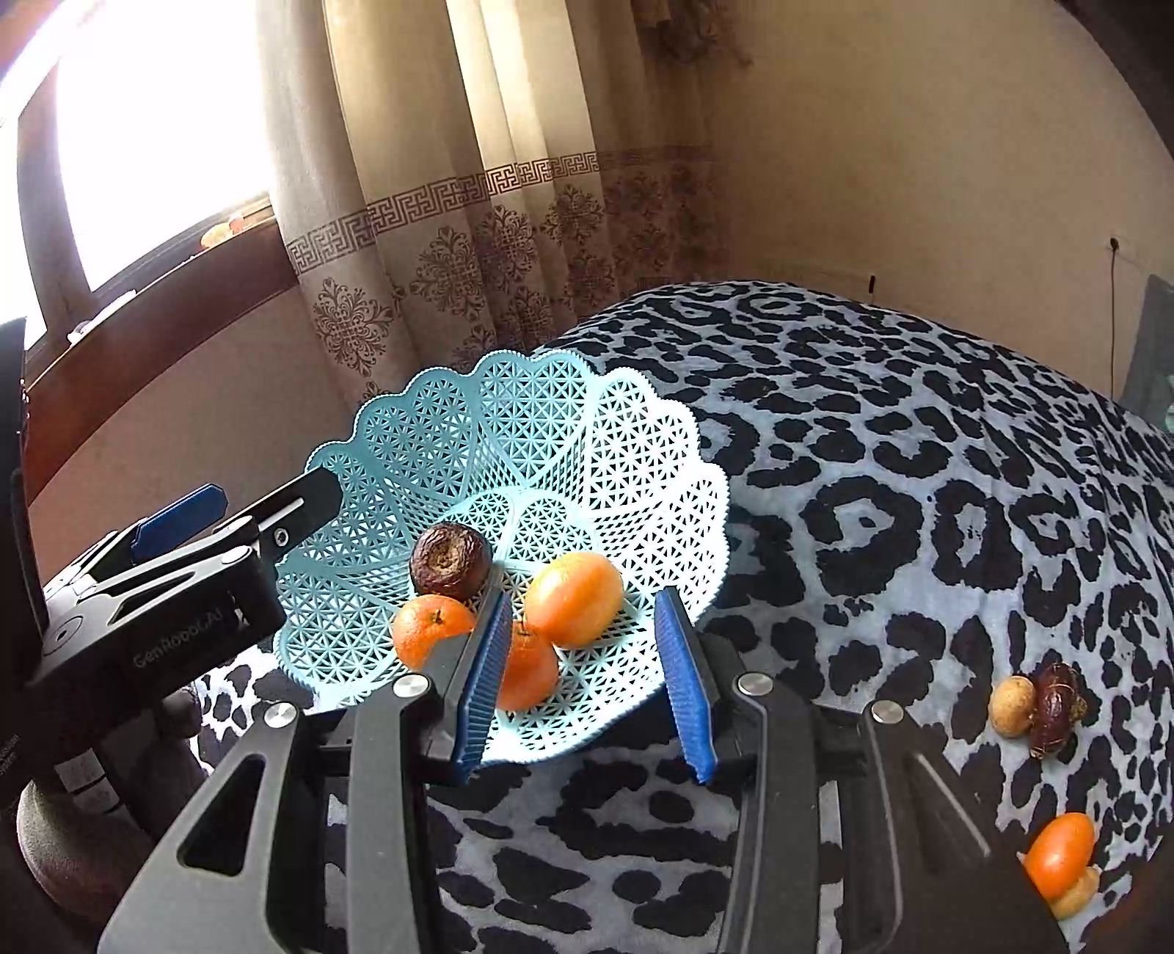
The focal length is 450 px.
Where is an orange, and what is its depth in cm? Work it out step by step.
Position in the image: (577, 594)
Opposite edges: (538, 573), (609, 623)
Span in pixels = sqrt((609 - 538)**2 + (623 - 573)**2) = 87 px
Physical span ~ 3.5 cm
Distance from the camera = focal length * physical span / span in pixels = 450 * 3.5 / 87 = 18.1 cm
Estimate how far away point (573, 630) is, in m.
0.17
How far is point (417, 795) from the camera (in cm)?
5.2
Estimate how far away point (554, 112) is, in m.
0.67
